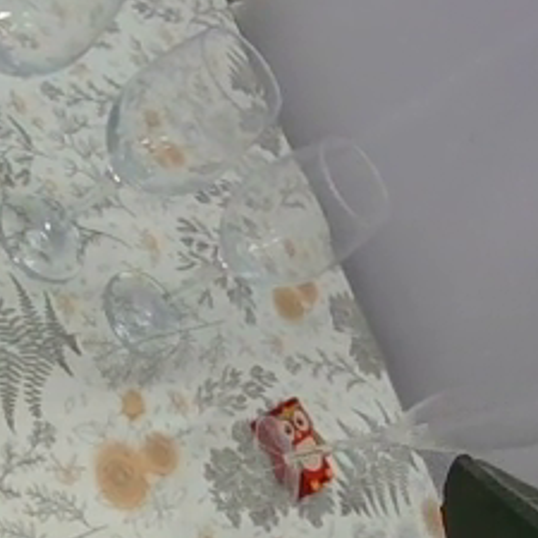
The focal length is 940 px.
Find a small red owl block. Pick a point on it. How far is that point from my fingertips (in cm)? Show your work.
Where the fingertips would meet: pixel (171, 476), depth ≈ 14.9 cm
Small red owl block: pixel (290, 443), depth ≈ 71.2 cm
Forward = object depth - fingertip depth = 71.2 - 14.9 = 56.3 cm
Right of the fingertips ≈ 8.5 cm
Down from the fingertips ≈ 4.3 cm
Straight-line distance = √(forward² + right² + down²) = √(56.3² + 8.5² + 4.3²) = 57.1 cm
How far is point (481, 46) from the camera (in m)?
0.855
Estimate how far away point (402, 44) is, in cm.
90.9
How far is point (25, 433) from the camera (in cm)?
56.6
